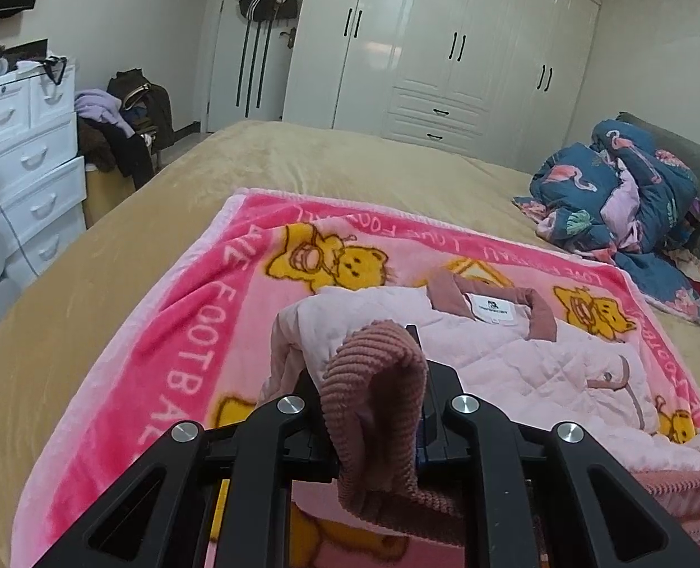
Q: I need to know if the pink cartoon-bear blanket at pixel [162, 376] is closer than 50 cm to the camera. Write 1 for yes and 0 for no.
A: 1
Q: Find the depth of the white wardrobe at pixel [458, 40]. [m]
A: 2.004
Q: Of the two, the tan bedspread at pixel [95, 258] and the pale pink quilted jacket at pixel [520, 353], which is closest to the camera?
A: pale pink quilted jacket
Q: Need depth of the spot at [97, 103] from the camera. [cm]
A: 109.7
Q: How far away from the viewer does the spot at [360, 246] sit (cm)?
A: 66.7
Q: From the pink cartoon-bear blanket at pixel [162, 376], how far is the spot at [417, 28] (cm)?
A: 263.2
